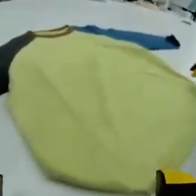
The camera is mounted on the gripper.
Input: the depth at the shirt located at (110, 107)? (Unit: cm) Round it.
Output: 23
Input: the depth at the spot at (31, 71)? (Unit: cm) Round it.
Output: 25
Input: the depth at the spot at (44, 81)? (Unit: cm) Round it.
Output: 24
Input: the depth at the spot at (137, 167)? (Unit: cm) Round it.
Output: 17
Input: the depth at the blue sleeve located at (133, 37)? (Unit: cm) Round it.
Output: 47
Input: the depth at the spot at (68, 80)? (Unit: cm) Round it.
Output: 26
